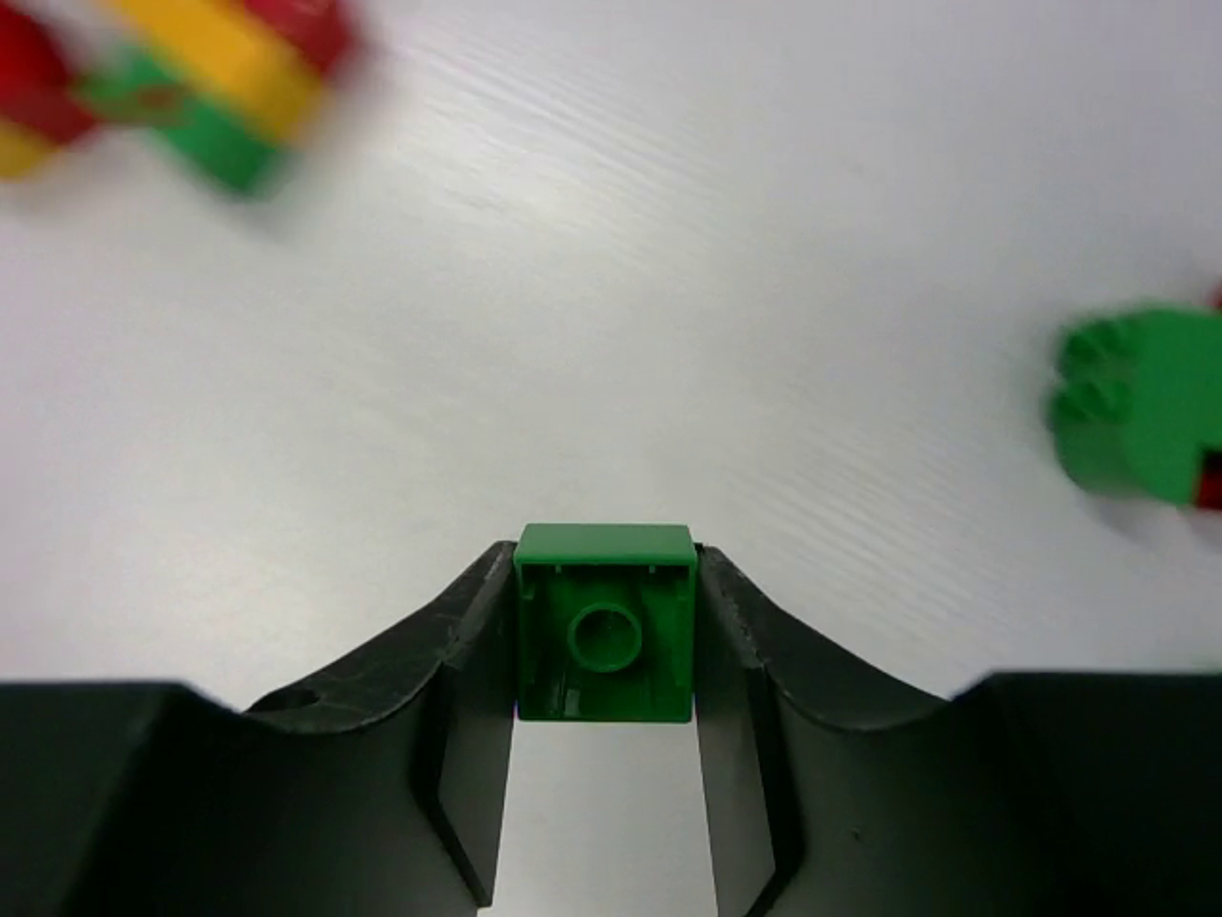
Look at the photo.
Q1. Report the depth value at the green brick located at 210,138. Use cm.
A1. 18.6cm.

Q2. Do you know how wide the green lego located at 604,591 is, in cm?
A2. 2.9cm.

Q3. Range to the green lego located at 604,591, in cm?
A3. 12.8cm.

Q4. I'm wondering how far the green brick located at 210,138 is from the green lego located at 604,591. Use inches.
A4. 6.0in.

